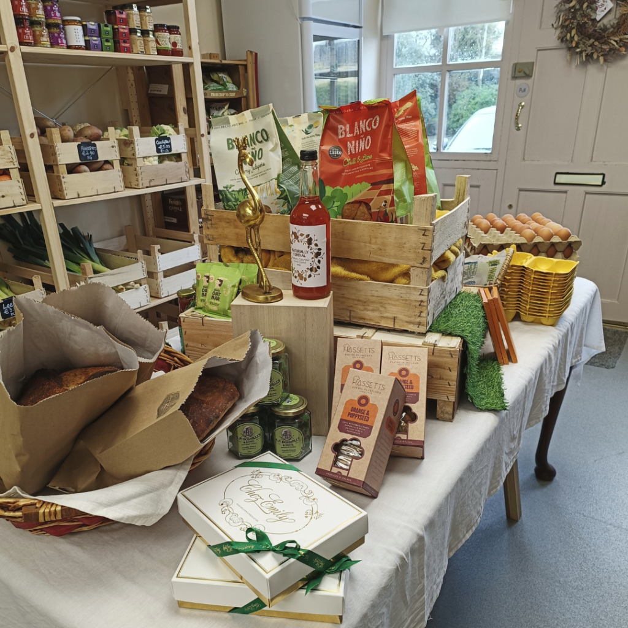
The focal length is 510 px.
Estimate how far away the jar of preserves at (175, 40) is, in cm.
226.8
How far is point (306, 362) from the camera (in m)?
0.981
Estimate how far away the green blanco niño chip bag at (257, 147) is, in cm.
114.6
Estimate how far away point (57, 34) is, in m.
1.827
